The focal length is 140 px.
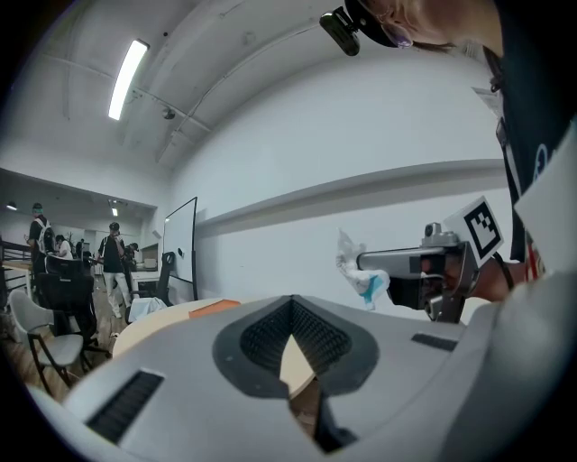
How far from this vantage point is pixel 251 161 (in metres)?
1.13

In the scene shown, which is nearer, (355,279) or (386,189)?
(355,279)

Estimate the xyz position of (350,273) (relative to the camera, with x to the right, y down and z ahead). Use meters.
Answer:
(0.079, 0.056, 0.164)

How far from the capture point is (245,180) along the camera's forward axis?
1.13 m

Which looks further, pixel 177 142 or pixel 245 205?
pixel 177 142

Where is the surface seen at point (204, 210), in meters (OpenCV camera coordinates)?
(-0.993, -0.231, 1.426)

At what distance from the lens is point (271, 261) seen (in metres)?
1.08

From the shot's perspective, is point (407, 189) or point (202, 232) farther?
point (202, 232)

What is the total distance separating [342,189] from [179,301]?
3095 mm

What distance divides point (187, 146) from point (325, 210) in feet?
9.58

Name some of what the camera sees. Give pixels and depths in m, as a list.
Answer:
- orange box [214,307]: 0.641 m

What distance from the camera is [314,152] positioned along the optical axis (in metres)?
0.85

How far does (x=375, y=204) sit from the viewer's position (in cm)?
76.1

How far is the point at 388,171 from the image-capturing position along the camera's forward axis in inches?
25.01

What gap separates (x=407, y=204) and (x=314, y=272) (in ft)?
2.44

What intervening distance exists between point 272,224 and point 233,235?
1.646 feet

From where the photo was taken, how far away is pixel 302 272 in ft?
3.10

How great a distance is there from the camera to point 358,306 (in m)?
0.73
